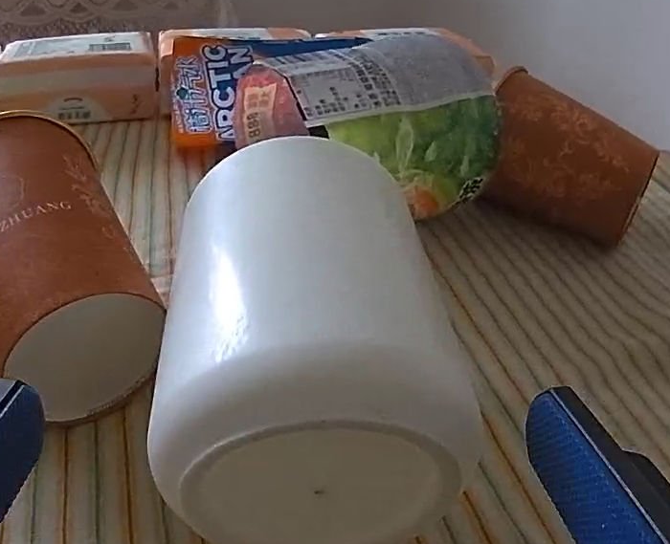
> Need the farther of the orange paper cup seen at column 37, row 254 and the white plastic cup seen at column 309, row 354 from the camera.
The orange paper cup is further.
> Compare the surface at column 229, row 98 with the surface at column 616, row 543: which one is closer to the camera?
Going with the surface at column 616, row 543.
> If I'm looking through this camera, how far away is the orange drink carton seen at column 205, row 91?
Roughly 288mm from the viewpoint.
